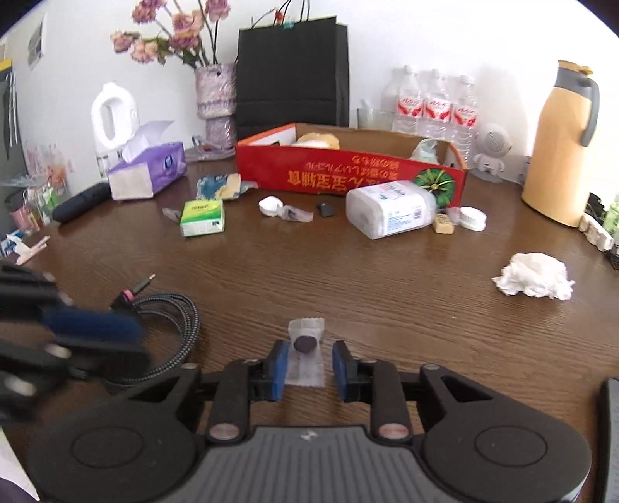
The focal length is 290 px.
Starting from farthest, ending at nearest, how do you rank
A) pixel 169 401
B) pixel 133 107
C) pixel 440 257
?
pixel 133 107 → pixel 440 257 → pixel 169 401

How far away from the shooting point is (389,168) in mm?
334

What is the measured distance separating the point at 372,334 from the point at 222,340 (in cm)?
10.6

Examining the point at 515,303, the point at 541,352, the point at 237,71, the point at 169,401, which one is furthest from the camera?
the point at 237,71

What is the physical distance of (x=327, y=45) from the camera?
1.450 ft

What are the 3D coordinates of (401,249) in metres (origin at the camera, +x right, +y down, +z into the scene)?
(0.092, -0.029, 0.284)

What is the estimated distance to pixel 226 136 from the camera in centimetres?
66.6

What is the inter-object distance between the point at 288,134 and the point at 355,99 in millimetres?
220

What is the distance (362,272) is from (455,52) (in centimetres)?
59.8

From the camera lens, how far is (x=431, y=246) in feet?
0.95

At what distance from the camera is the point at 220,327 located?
204 millimetres

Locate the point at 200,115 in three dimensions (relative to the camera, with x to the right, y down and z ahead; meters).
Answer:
(-0.287, -0.424, 0.623)

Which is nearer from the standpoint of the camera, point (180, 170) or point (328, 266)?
point (328, 266)

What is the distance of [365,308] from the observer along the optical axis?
0.22m

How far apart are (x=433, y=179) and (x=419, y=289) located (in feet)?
0.55

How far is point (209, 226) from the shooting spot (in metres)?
0.31

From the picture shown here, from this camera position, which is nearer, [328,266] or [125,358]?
[125,358]

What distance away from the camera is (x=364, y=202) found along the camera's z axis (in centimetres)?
28.9

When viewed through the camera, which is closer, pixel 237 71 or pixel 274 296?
pixel 274 296

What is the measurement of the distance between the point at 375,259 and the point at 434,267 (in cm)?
5.9

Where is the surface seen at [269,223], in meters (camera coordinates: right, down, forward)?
(-0.048, -0.064, 0.329)

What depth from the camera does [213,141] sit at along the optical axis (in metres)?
0.67

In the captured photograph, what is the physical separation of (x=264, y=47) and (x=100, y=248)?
0.54 m
